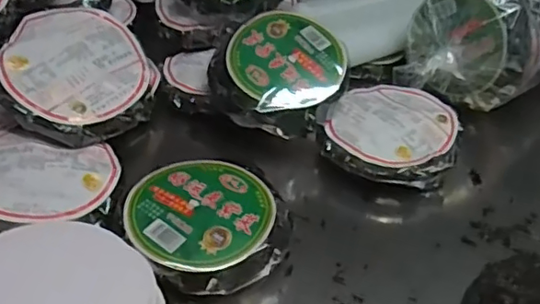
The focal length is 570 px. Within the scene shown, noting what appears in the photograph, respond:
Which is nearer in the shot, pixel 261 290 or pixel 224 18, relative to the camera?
pixel 261 290

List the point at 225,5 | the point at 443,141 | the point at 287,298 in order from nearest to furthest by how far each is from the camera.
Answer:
the point at 287,298 → the point at 443,141 → the point at 225,5

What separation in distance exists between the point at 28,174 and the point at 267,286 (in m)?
0.244

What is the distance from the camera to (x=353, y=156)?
0.625 meters

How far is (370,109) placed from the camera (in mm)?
678

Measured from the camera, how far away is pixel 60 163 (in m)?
0.541

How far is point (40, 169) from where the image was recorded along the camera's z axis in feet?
1.727

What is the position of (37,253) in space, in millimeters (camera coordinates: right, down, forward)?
(-180, 78, 439)

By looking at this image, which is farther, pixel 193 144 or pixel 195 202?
pixel 193 144

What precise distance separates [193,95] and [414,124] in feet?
0.876

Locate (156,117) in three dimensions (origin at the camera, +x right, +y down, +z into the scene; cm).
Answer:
(-14.0, -4.3, 70.5)

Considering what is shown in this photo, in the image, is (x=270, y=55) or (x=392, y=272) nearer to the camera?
(x=392, y=272)

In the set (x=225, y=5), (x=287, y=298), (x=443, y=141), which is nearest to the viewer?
(x=287, y=298)

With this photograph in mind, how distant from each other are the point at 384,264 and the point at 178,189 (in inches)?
8.42

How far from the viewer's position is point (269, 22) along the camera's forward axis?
687mm

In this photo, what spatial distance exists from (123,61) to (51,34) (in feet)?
0.255

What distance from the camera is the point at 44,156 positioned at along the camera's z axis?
54.4 centimetres

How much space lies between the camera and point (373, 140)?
0.642 meters

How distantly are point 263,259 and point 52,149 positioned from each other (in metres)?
0.234

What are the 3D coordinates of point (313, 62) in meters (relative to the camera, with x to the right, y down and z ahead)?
(0.050, -0.104, 0.661)

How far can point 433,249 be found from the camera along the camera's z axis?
579mm

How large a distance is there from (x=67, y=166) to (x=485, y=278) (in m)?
0.413

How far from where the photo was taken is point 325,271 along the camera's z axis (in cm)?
55.3
